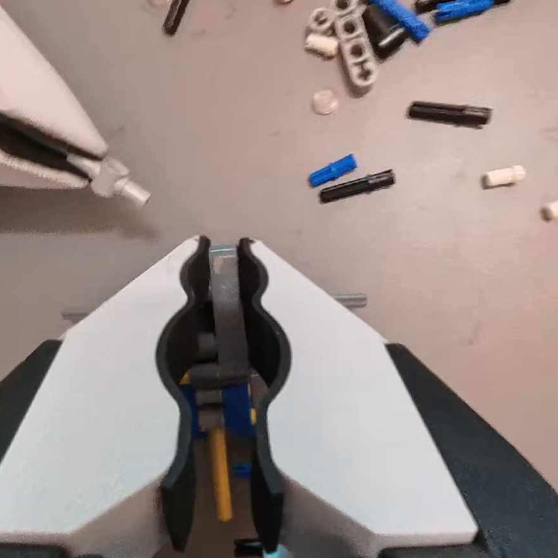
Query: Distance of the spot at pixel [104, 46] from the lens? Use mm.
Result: 185 millimetres
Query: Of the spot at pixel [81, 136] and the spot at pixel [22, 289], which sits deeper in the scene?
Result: the spot at pixel [22, 289]
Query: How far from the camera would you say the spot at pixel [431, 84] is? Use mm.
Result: 175 millimetres
